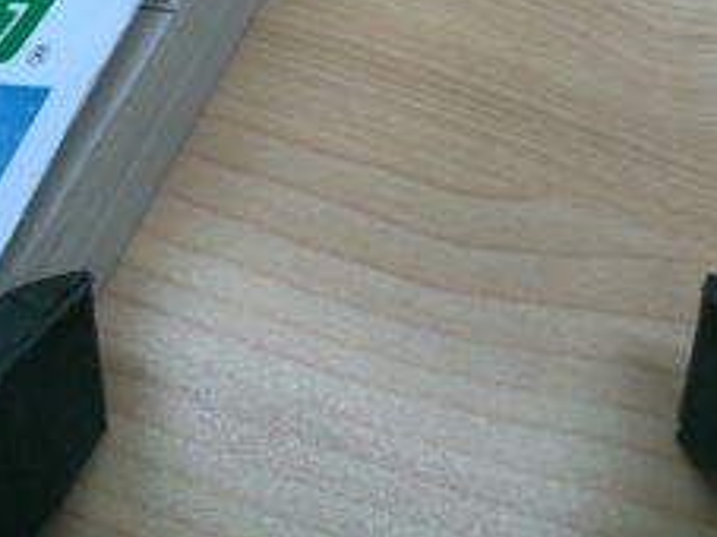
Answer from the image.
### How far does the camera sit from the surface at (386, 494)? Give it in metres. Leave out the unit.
0.095

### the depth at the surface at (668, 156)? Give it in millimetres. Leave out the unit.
123

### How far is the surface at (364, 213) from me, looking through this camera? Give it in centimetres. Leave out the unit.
11.6

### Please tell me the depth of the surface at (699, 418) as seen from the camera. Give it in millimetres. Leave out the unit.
84

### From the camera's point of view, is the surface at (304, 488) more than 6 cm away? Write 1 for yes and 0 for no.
1

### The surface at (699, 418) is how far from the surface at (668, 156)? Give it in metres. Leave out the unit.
0.056

